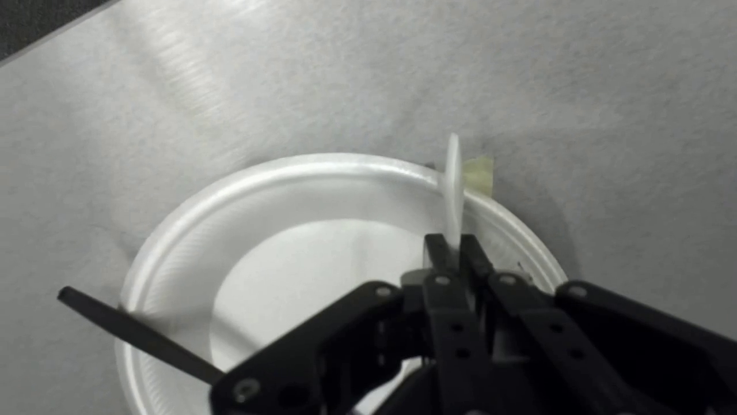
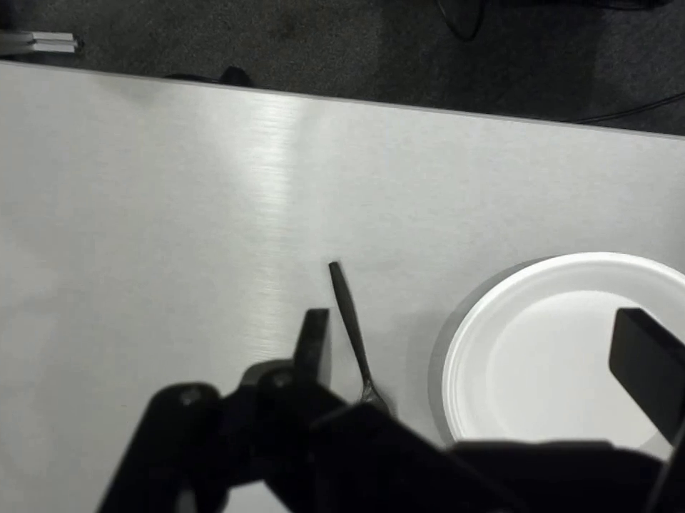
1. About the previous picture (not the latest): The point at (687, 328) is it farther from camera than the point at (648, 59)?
No.
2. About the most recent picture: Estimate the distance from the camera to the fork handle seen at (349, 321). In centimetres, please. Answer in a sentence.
The z-distance from the camera to the fork handle seen at (349, 321) is 43.4 centimeters.
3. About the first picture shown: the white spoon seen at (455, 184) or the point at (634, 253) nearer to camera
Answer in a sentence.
Of the white spoon seen at (455, 184) and the point at (634, 253), the camera is closer to the white spoon seen at (455, 184).
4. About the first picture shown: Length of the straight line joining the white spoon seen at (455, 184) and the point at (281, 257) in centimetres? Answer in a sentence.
From the white spoon seen at (455, 184) to the point at (281, 257) it is 9.8 centimeters.
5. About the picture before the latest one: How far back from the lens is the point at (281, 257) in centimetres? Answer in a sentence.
Judging by eye, the point at (281, 257) is 21.1 centimeters from the camera.
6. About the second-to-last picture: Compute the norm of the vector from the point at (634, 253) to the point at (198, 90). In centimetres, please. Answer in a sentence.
The point at (634, 253) and the point at (198, 90) sit about 22.0 centimeters from each other.
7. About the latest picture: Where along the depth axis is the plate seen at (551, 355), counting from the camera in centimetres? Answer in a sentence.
The distance between the lens and the plate seen at (551, 355) is 42.2 centimeters.
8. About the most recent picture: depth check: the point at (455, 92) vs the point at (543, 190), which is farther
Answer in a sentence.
Of the pair the point at (455, 92) and the point at (543, 190), the one farther out is the point at (455, 92).
